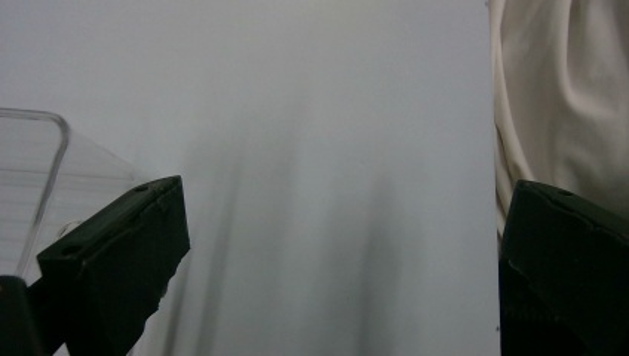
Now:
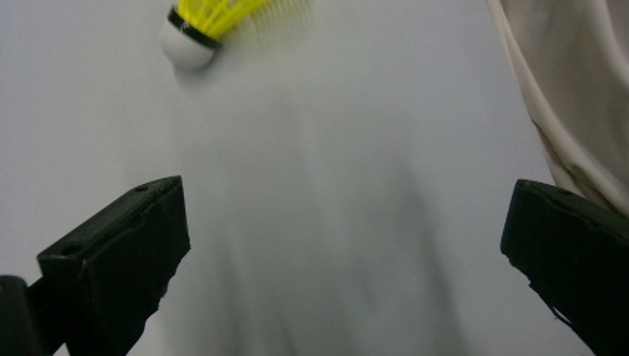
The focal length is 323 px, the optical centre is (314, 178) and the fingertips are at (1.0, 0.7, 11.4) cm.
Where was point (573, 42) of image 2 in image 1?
[540, 70]
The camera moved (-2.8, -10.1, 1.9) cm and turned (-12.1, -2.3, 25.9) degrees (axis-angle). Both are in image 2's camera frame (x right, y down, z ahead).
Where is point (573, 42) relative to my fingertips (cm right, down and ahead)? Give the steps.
In image 1: (540, 70)
Lens distortion: small
Without the rotation = (540, 70) rotated by (12.1, 2.3, -25.9) degrees = (494, -127)
Shift in y = -127 - 42 = -169 px
Pixels from centre = -127 - 178 = -305 px
Depth = (focal length * move down - pixels from centre * move ahead) / shift = (323 * (-10.1) - (-305) * 1.9) / (-169) = (-3262.3 - (-579.5)) / (-169) = -2682.8 / (-169) = 15.9 cm
Right of the camera: about 12.9 cm
Down from the camera: about -6.8 cm
From the fingertips = (right, down, depth) - fingertips = (12.9, -6.8, 15.9) - (1.0, 0.7, 11.4) = (11.9, -7.5, 4.5) cm
Between the fingers? no
